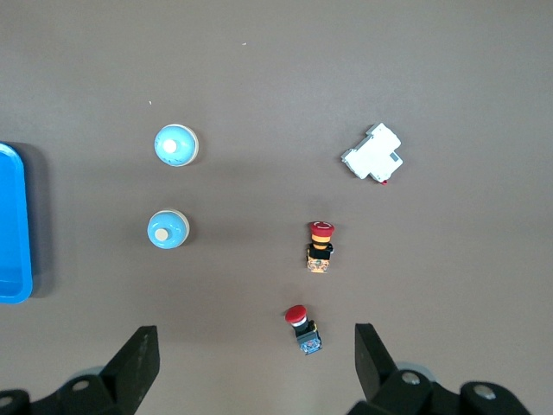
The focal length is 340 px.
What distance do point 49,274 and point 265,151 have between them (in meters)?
0.428

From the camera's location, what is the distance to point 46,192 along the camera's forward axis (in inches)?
21.25

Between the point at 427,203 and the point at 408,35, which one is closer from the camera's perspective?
the point at 408,35

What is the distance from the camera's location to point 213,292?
22.60 inches

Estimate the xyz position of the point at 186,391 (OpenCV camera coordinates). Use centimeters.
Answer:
(-17.2, 33.8, 61.6)

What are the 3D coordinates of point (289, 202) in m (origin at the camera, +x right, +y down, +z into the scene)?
(0.018, -0.010, 0.539)

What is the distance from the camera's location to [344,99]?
19.87 inches

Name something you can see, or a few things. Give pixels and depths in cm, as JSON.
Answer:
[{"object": "white breaker", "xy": [374, 153], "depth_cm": 48.8}, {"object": "blue tray", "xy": [13, 259], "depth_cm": 56.2}]

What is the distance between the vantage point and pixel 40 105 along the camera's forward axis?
510 mm

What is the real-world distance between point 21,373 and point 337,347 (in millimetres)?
582

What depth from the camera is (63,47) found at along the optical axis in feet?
1.617

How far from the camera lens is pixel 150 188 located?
53.7cm

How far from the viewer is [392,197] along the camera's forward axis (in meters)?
0.535

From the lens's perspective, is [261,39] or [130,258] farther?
[130,258]

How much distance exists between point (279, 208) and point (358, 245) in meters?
0.144

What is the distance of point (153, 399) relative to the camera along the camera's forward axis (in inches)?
24.41

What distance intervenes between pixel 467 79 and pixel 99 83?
0.555 metres
